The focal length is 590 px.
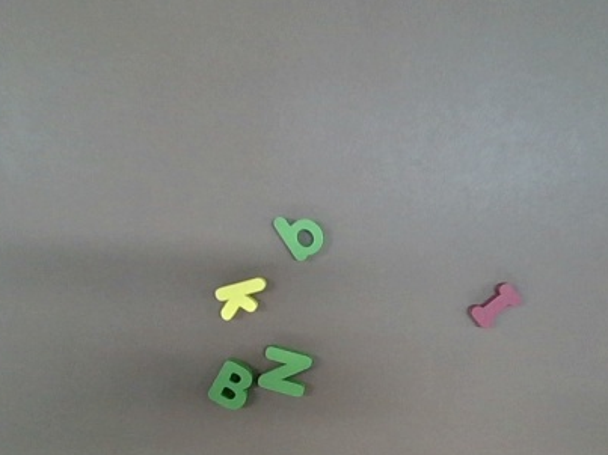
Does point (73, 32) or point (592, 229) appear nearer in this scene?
point (592, 229)

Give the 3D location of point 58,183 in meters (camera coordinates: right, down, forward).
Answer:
(-0.162, -0.028, 0.401)

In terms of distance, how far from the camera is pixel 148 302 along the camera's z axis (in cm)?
39.9

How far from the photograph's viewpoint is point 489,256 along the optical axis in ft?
1.24

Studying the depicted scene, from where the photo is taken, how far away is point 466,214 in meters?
0.38

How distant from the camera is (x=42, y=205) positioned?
40.2 centimetres

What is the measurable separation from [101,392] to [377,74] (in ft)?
0.93

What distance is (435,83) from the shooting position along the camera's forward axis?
0.38 meters

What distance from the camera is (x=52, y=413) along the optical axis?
16.06 inches

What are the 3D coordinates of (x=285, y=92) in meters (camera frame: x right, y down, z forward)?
(-0.011, -0.086, 0.385)

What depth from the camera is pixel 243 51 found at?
1.268ft

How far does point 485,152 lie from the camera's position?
1.232 ft

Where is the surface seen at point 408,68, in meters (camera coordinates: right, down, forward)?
(0.067, -0.100, 0.378)

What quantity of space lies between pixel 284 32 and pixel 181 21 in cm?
6.6

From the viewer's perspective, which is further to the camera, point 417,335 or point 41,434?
point 41,434

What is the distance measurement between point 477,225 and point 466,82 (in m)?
0.09

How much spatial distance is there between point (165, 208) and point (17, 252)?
106 mm

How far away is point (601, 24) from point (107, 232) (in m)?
0.34

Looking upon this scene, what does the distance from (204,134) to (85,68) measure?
0.09m

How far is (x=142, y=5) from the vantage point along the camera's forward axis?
391 mm
